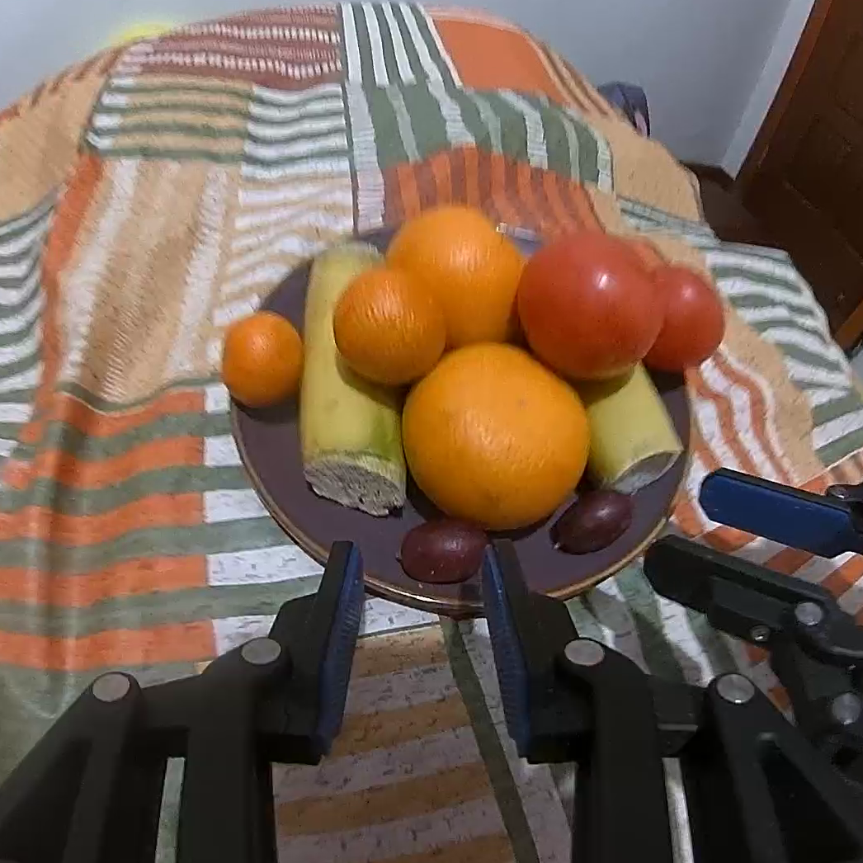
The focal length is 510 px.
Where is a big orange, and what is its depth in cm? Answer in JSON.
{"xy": [495, 433], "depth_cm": 15.0}
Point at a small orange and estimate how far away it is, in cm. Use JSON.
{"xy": [261, 347], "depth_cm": 16.8}
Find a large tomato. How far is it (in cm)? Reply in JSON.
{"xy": [587, 299], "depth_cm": 14.5}
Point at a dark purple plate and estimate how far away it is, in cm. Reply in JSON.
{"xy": [316, 522], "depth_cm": 16.7}
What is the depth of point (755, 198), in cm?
160.9
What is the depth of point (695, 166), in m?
1.676
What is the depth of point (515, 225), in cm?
30.4
